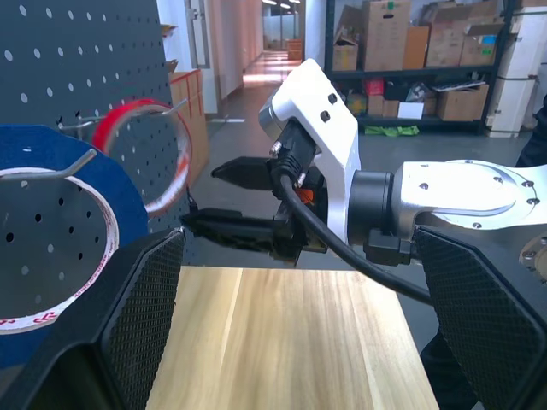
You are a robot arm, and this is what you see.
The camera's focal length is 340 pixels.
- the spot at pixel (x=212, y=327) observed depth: 35.6cm
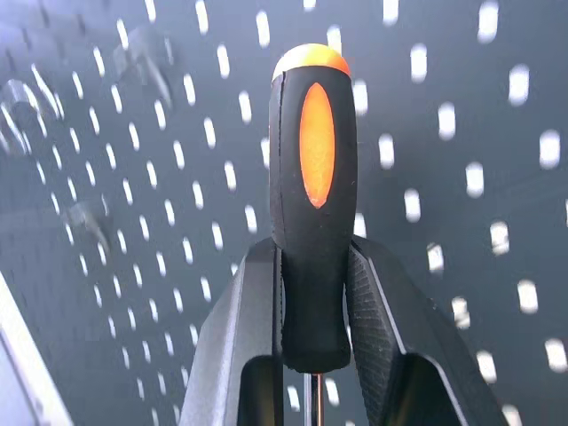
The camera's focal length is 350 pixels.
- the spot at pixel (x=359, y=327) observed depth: 7.7cm
